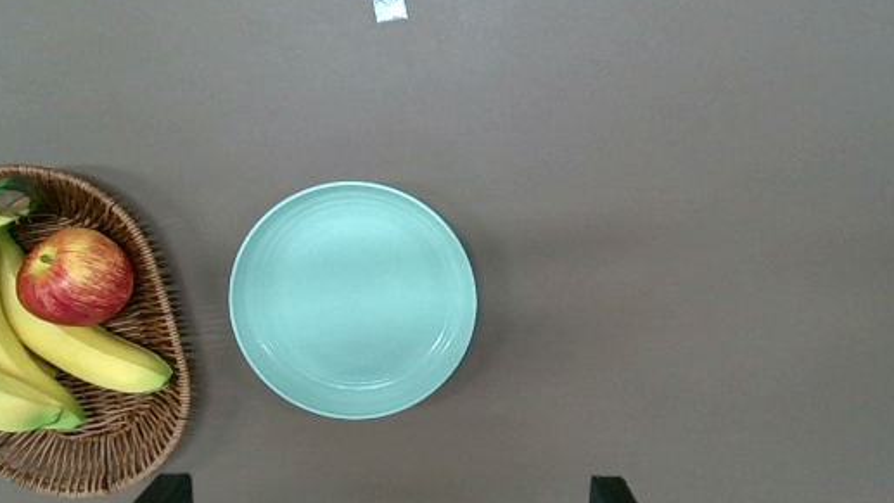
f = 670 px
How far and in which direction is the small pale scrap from the gripper's fingertips? Give it as x, y, z in cm using camera axes x right, y down, z forward.
Answer:
[-2.5, -24.2, 35.6]
